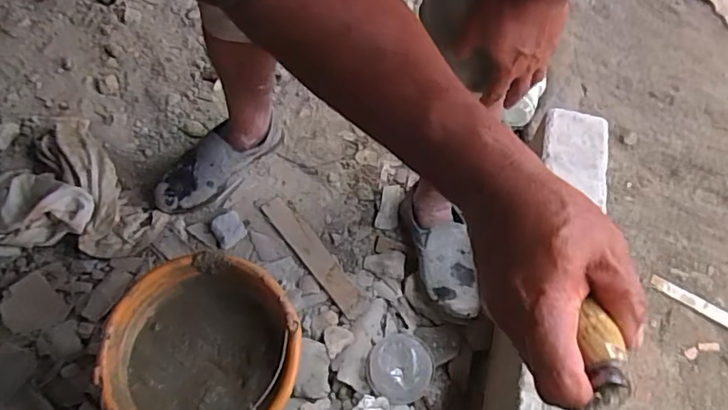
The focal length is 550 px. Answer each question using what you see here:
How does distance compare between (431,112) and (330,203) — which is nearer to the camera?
(431,112)

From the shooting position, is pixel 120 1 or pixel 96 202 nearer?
pixel 96 202

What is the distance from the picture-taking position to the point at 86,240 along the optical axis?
904 mm

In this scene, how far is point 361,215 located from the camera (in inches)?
39.37

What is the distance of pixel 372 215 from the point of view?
1.002 m

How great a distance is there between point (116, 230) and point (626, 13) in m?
1.234

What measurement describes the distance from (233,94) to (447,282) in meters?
0.461

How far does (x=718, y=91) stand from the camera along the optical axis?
4.057 feet

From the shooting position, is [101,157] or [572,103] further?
[572,103]

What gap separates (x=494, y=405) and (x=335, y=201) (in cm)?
44.7

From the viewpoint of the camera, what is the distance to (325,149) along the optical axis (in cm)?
106.2

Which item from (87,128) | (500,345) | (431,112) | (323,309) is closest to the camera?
(431,112)

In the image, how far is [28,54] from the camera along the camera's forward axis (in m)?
1.108

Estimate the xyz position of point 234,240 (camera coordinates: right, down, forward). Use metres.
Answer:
(-0.223, 0.060, 0.944)

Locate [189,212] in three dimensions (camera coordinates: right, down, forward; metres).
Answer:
(-0.309, 0.013, 0.971)

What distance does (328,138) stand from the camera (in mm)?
1072

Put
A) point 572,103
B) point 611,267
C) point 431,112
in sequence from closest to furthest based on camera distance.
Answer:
1. point 611,267
2. point 431,112
3. point 572,103

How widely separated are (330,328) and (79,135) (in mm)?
561

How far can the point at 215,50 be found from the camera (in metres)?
0.791

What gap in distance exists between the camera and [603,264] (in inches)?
11.27

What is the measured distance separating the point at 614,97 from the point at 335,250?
71.6 centimetres

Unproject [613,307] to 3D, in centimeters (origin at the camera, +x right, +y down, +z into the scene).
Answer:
(13.1, 5.4, 28.9)

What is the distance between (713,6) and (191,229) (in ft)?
4.507
